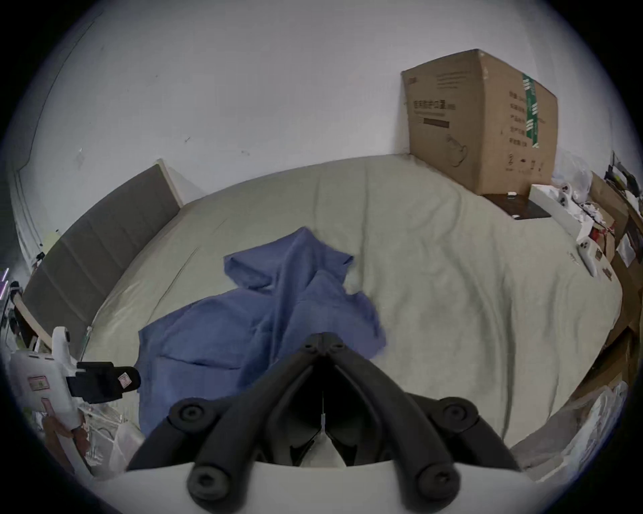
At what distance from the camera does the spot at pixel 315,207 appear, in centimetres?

54.4 centimetres

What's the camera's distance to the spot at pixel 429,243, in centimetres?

34.2 centimetres

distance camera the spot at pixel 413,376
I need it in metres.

0.181 metres

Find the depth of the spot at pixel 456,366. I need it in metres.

0.171 metres

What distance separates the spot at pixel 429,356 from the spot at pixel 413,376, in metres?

0.034 metres

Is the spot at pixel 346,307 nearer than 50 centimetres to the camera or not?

yes

